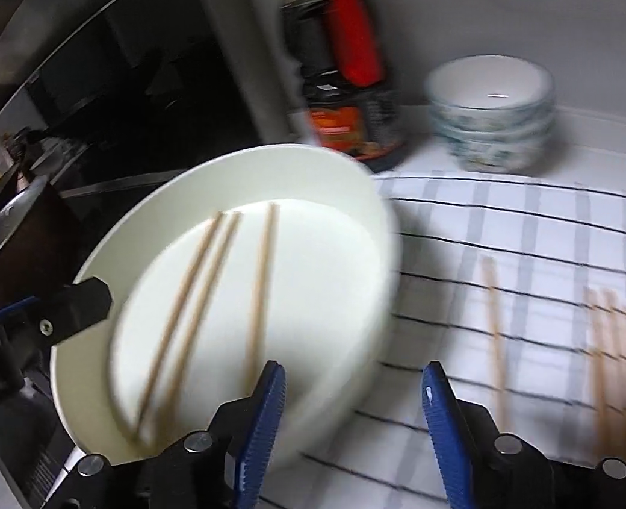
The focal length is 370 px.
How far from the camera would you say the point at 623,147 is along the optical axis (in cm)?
30.3

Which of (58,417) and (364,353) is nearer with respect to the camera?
(364,353)

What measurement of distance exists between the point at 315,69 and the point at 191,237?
20.9cm

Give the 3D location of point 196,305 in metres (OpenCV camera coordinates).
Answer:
(-0.101, 0.042, 0.306)

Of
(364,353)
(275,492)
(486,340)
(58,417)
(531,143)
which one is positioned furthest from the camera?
(58,417)

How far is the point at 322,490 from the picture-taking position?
19.4 cm

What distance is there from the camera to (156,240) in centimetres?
36.7

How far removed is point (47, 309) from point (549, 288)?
0.302m

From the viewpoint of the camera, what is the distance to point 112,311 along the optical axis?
0.329 meters

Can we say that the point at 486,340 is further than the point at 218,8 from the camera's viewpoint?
No

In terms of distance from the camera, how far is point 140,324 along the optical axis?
1.028 feet

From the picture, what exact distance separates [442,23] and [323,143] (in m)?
0.188

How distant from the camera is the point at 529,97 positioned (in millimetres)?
253

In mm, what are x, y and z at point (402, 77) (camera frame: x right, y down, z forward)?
(100, -212, 395)

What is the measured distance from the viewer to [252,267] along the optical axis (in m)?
0.317

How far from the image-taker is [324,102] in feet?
1.118

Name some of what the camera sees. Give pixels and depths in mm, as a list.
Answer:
- checked cloth (546, 409): 183 mm
- chopsticks (260, 292): 294 mm
- single chopstick (495, 335): 229 mm

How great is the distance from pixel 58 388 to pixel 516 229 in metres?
0.386
